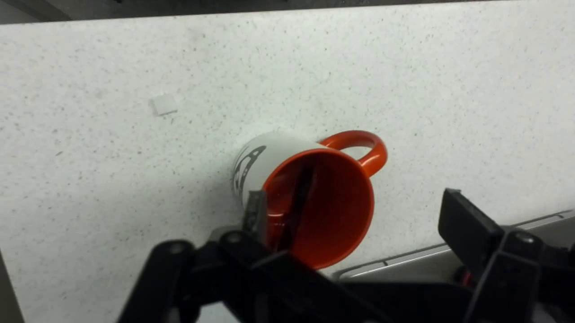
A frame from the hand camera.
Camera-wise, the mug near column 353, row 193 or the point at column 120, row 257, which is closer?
the mug near column 353, row 193
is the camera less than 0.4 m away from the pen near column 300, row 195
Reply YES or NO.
YES
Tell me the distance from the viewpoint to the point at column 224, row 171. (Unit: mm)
Somewhere near 285 mm.
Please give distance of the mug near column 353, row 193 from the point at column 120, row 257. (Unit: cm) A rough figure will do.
Around 20 cm, point to point.
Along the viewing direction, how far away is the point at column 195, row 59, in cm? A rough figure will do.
Around 26 cm.
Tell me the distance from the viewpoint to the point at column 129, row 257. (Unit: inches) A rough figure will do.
Roughly 11 in from the viewpoint.
